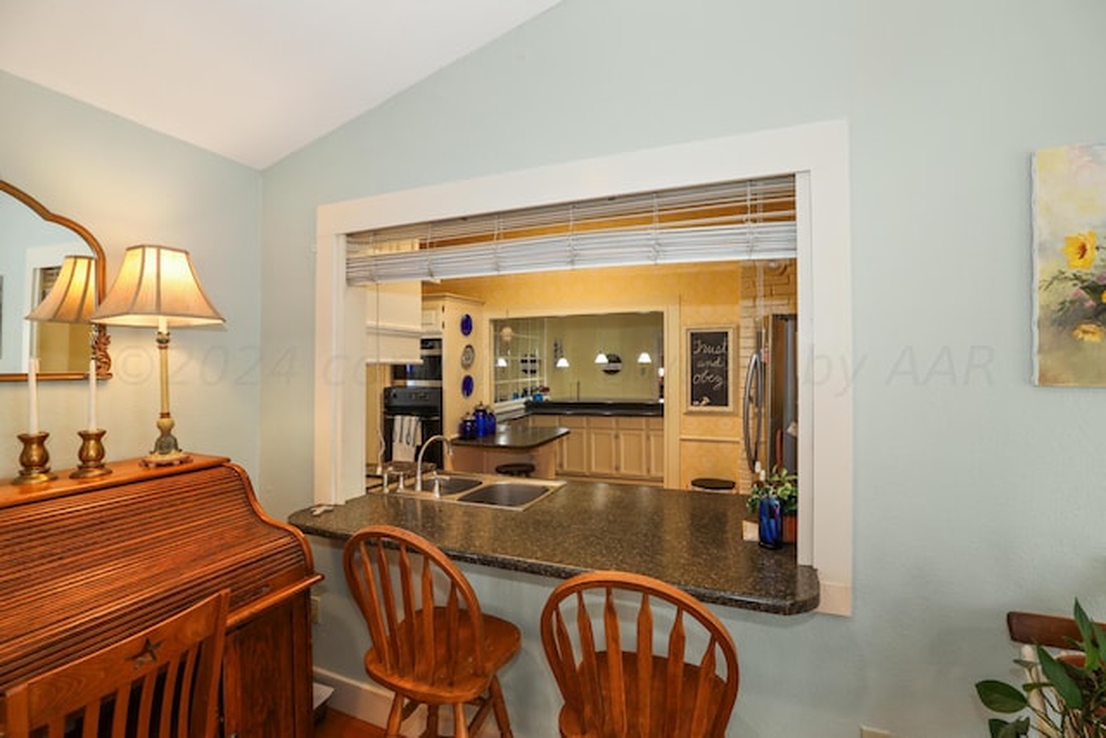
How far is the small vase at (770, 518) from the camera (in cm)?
154.4
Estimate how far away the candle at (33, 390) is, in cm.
134.1
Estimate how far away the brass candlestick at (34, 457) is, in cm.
137.2
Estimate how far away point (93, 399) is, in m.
1.46
